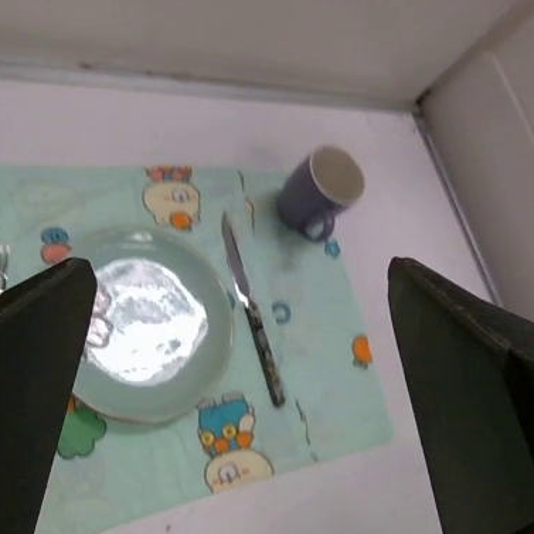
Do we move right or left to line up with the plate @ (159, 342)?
left
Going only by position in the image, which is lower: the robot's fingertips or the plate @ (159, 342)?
the plate @ (159, 342)
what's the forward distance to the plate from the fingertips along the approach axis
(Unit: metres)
around 0.170 meters
